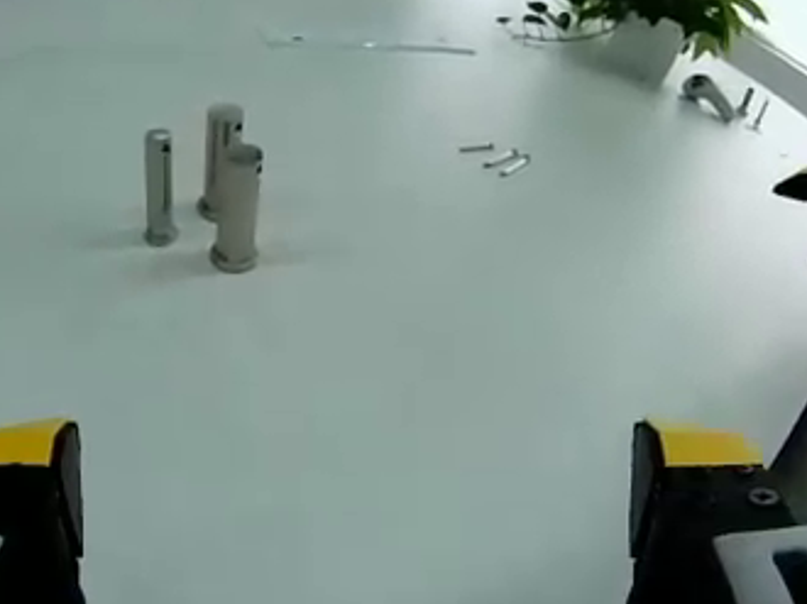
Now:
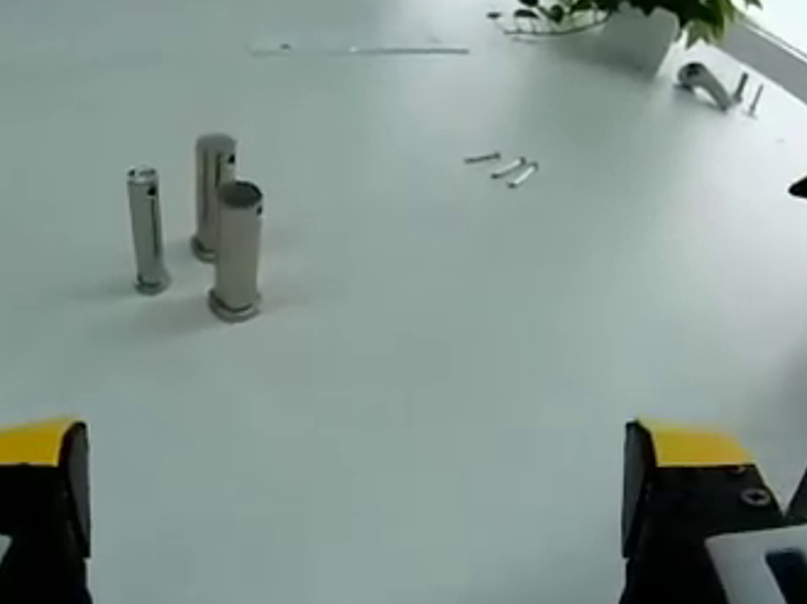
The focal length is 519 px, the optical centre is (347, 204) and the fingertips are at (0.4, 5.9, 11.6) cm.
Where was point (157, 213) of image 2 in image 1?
[169, 171]
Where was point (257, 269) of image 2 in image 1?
[256, 226]
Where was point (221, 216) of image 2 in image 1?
[226, 176]
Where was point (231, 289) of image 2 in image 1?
[231, 244]
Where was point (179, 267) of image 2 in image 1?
[186, 223]
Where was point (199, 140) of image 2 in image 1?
[209, 109]
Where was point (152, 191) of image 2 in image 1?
[166, 149]
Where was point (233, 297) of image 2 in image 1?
[233, 251]
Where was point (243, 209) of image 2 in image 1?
[245, 167]
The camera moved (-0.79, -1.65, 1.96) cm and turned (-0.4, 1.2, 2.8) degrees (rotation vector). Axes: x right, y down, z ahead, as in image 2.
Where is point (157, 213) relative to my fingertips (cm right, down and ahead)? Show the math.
Match in image 1: (169, 171)
Lens distortion: small
With the camera's turn undone = (169, 171) rotated by (0.4, -1.2, -2.8) degrees = (155, 176)
Parallax in y = 176 - 213 = -37 px
Pixels from centre = 176 - 204 = -28 px
Depth = (focal length × move down - pixels from centre × move ahead) / parallax = (519 × (-1.65) - (-28) × 1.96) / (-37) = (-856.35 - (-54.88)) / (-37) = -801.47 / (-37) = 21.7 cm
Right of the camera ≈ -8.3 cm
Down from the camera ≈ 0.4 cm
From the fingertips = (right, down, depth) - fingertips = (-8.3, 0.4, 21.7) - (0.4, 5.9, 11.6) = (-8.7, -5.5, 10.1) cm
Would closing now pinch that exact spot? no
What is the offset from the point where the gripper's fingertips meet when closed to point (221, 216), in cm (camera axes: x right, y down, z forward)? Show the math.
Match in image 1: (226, 176)
Lens distortion: small
With the camera's turn undone = (226, 176) rotated by (0.4, -1.2, -2.8) degrees = (213, 178)
Parallax in y = 178 - 216 = -38 px
Pixels from centre = 178 - 204 = -26 px
Depth = (focal length × move down - pixels from centre × move ahead) / parallax = (519 × (-1.65) - (-26) × 1.96) / (-38) = (-856.35 - (-50.96)) / (-38) = -805.39 / (-38) = 21.2 cm
Right of the camera ≈ -5.3 cm
Down from the camera ≈ 0.5 cm
From the fingertips = (right, down, depth) - fingertips = (-5.3, 0.5, 21.2) - (0.4, 5.9, 11.6) = (-5.7, -5.4, 9.6) cm
Would closing now pinch that exact spot? no
